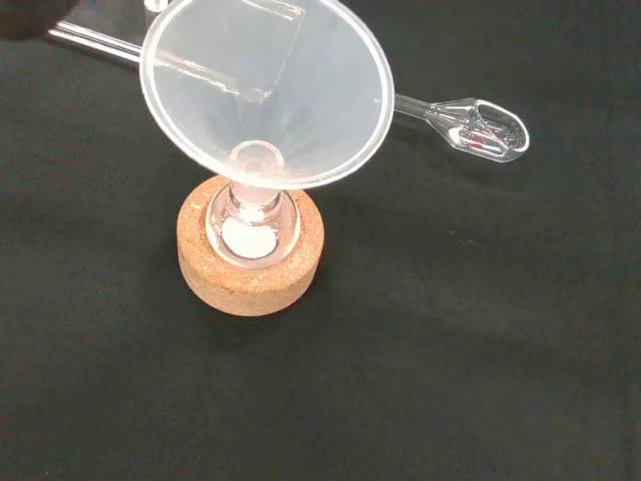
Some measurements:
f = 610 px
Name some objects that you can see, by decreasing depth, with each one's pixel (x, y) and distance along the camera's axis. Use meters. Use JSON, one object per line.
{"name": "glass spatula spoon", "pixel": [483, 128], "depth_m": 0.420}
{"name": "clear plastic funnel", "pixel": [270, 94], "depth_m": 0.250}

